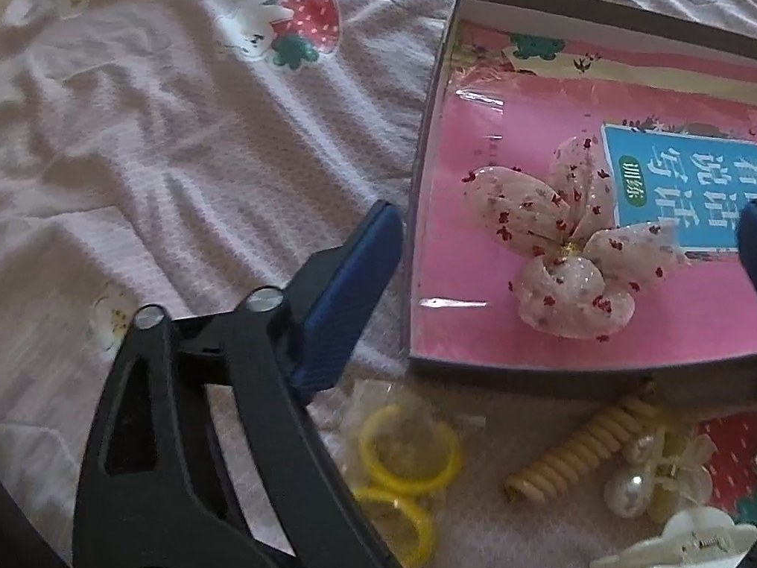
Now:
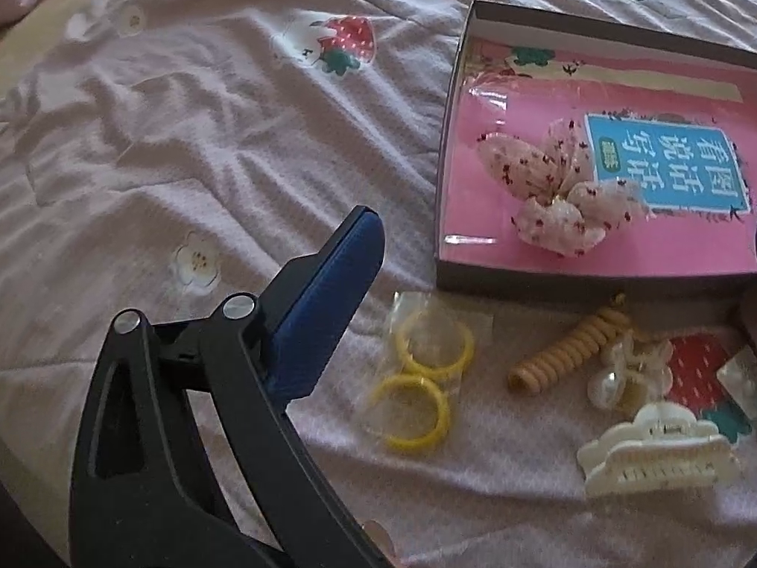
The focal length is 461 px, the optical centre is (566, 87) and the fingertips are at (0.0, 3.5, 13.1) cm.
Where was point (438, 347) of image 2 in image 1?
[414, 456]
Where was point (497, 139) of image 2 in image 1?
[492, 176]
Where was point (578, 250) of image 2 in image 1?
[601, 336]
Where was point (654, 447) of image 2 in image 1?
out of view
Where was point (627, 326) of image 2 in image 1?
[657, 419]
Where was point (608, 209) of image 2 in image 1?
[635, 264]
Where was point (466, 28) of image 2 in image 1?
[454, 9]
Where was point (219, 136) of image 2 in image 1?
[145, 149]
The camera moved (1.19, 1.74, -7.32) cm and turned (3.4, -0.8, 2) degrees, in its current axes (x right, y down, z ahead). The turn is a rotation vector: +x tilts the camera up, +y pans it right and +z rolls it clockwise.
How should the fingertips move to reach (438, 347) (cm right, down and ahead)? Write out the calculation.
In image 1: (414, 456)
Lens distortion: too large to triangulate
Depth ≈ 18.0 cm
Right of the camera ≈ -5.8 cm
Down from the camera ≈ 11.9 cm
From the fingertips = (right, down, depth) - fingertips = (-5.8, 11.9, 18.0) - (0.0, 3.5, 13.1) = (-5.8, 8.4, 4.9) cm
Is that point where the fingertips would close? no
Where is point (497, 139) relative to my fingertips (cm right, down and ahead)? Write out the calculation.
In image 1: (492, 176)
Lens distortion: small
With the camera's turn undone = (492, 176) rotated by (-3.4, 0.8, -2) degrees = (501, 207)
Disparity in y = 207 - 139 = 68 px
Pixels from centre = 207 - 87 = 120 px
Depth = (focal length × move down - pixels from centre × move ahead) / disparity = (461 × 1.74 - 120 × (-7.32)) / 68 = (802.14 - (-878.4)) / 68 = 1680.54 / 68 = 24.7 cm
Right of the camera = (x - centre x) × depth / focal length = (497 - 566) × 24.7 / 461 = -3.7 cm
Down from the camera = (y - centre y) × depth / focal length = (139 - 87) × 24.7 / 461 = 2.8 cm
From the fingertips = (right, down, depth) - fingertips = (-3.7, 2.8, 24.7) - (0.0, 3.5, 13.1) = (-3.7, -0.7, 11.6) cm
Is that point where the fingertips would close? no
